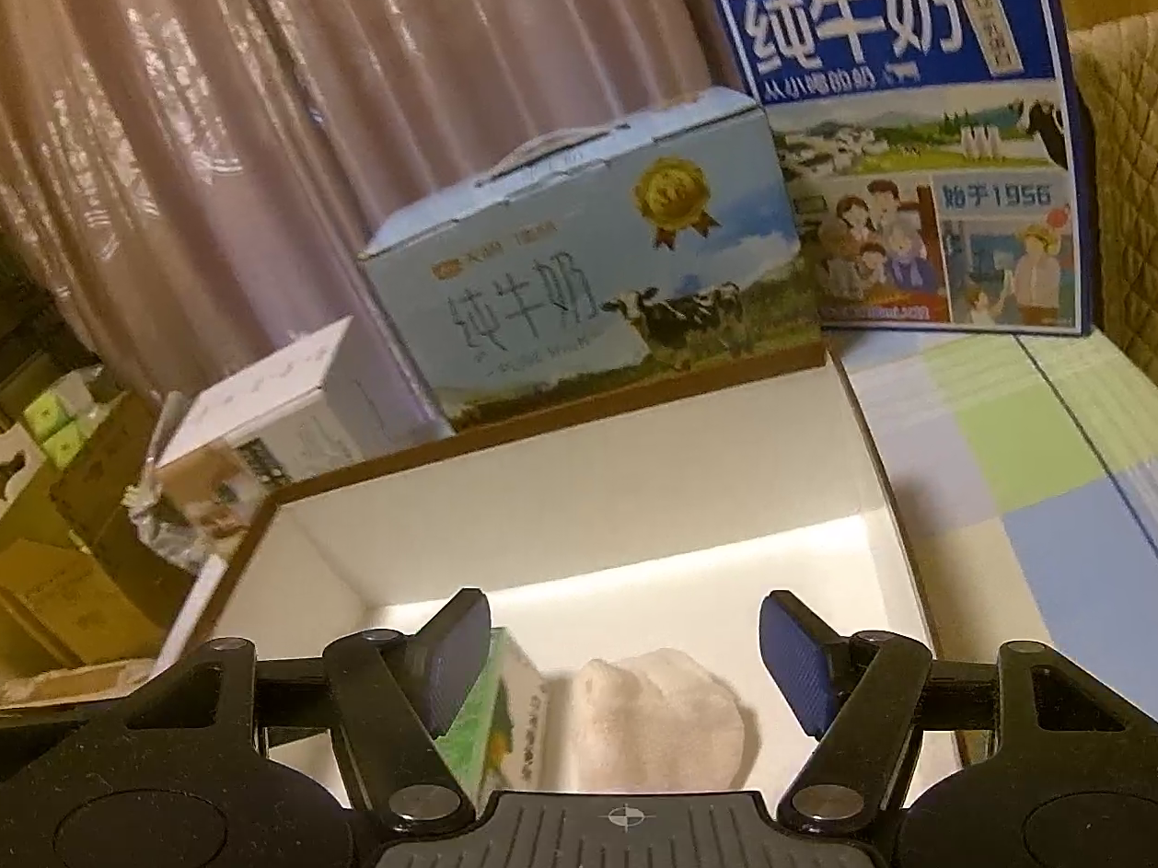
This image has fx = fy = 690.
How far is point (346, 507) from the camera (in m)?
0.397
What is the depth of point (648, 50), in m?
1.151
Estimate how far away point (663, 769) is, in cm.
24.6
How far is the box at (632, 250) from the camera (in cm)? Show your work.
Real size ≈ 27.3 cm
Endpoints: (391, 319), (789, 206)
Apparent size = √((789 - 391)² + (319 - 206)²) = 414 px
Distance = focal length × real size / apparent size = 690 × 27.3 / 414 = 45.5 cm
